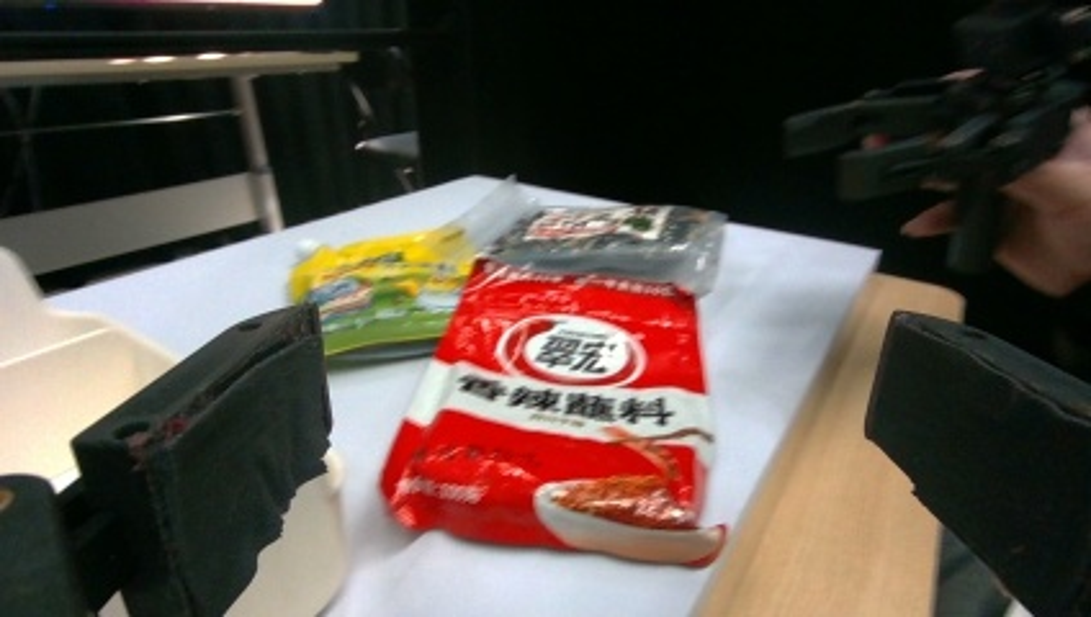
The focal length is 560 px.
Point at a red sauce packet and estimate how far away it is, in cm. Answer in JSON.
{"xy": [551, 451], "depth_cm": 24.3}
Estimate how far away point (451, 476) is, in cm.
22.7
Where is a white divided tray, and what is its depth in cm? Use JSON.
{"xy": [78, 366], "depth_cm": 24.6}
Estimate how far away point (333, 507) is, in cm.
18.5
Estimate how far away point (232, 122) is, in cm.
172.2
